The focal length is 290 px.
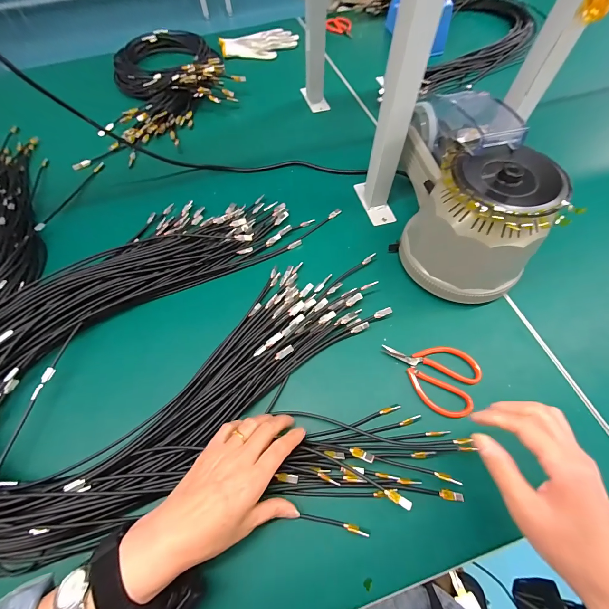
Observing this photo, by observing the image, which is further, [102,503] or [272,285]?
[272,285]

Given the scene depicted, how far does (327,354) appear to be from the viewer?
37.2cm

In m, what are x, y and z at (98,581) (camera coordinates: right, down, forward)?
(-0.152, 0.204, 0.218)

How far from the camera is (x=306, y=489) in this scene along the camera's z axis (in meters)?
0.309

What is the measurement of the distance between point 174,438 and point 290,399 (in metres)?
0.130

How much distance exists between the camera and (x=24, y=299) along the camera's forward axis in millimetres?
405

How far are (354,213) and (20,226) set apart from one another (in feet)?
1.814

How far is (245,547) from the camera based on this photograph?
0.915 feet

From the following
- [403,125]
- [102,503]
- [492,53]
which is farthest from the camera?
[492,53]

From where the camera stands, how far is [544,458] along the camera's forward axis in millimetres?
216

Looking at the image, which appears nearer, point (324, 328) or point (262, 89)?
point (324, 328)

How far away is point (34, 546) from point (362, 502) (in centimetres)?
31.5

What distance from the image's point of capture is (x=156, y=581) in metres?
0.219

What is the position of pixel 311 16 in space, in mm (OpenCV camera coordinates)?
(13, -525, 537)

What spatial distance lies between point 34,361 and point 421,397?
0.486 meters

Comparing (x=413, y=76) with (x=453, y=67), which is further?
(x=453, y=67)

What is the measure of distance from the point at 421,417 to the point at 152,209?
20.83 inches

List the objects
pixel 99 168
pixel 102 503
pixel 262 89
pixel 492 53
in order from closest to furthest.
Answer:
pixel 102 503, pixel 99 168, pixel 262 89, pixel 492 53

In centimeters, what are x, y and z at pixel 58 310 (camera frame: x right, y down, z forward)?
(-32.4, 0.8, 38.8)

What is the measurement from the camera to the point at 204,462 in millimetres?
278

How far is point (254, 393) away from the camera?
346 millimetres

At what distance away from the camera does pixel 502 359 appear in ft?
1.195

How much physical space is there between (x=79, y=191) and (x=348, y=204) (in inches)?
19.40
